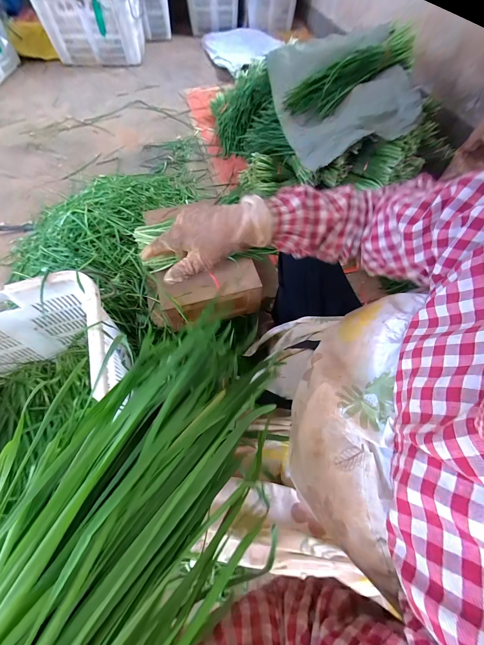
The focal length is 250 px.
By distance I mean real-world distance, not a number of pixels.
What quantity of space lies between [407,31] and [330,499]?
1525 millimetres

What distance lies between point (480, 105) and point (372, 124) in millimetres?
792

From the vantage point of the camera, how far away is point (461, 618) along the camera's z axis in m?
0.121

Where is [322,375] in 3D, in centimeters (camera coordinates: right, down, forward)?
(8.5, 5.6, 26.4)

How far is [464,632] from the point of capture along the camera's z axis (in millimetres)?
117

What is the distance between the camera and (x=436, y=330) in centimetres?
19.5

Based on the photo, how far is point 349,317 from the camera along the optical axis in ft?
1.069

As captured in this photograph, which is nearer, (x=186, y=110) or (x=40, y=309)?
(x=40, y=309)

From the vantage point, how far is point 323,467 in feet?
0.767

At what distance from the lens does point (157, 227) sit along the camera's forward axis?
2.019 feet

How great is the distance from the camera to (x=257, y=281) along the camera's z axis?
2.130ft

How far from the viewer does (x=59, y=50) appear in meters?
1.688

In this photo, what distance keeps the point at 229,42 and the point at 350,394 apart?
265.1 centimetres

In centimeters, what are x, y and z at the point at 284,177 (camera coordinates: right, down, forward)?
(18.6, -63.2, 108.7)

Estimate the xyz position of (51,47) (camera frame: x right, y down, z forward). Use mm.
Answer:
(-1282, -1848, 1684)

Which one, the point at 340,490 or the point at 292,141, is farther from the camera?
the point at 292,141

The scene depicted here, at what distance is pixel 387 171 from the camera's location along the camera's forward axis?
38.30 inches

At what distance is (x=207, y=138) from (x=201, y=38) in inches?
50.61

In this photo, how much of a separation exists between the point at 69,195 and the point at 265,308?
1.084 metres

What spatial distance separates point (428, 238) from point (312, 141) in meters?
0.979

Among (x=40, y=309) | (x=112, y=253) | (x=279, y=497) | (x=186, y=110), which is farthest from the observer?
(x=186, y=110)

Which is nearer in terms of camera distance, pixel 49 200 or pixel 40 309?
pixel 40 309

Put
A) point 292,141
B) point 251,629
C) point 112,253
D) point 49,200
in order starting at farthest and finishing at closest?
point 49,200 > point 292,141 > point 112,253 > point 251,629
